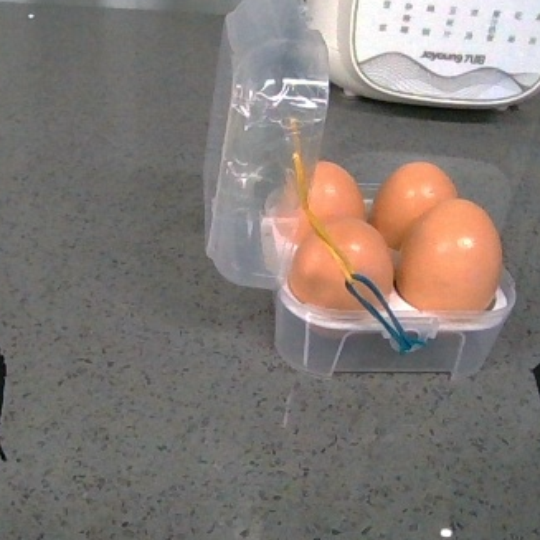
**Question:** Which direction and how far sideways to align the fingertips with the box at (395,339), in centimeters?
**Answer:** right by 6 cm

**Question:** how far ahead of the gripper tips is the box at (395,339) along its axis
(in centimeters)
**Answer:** 12 cm

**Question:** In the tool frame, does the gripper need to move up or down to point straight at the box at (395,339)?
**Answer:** down

